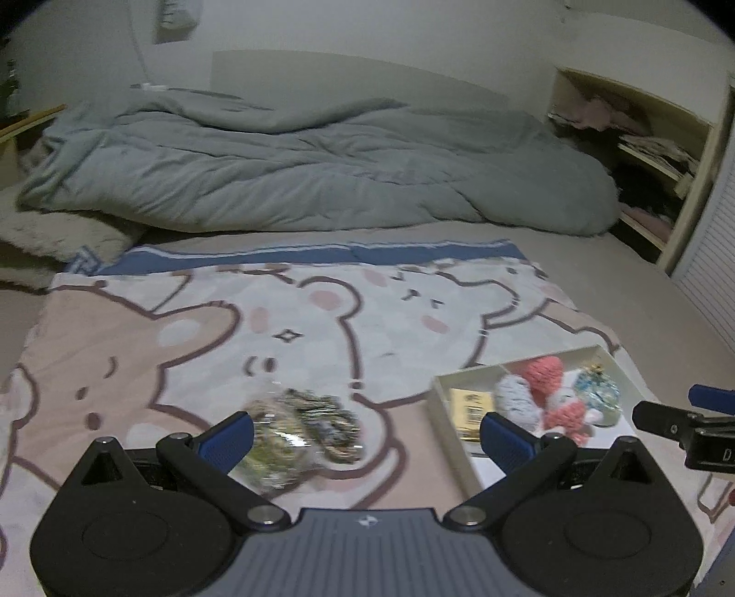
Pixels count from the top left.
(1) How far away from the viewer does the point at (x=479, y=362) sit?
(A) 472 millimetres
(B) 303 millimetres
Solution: A
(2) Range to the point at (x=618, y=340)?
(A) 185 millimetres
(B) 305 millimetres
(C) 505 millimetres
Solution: C
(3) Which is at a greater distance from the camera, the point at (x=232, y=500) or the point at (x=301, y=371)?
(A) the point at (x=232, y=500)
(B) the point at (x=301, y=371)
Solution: B
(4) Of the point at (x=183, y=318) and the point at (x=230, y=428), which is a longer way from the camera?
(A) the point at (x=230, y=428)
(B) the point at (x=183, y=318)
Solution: B
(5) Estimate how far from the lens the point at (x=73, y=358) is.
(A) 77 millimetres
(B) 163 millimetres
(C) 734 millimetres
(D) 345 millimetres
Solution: D
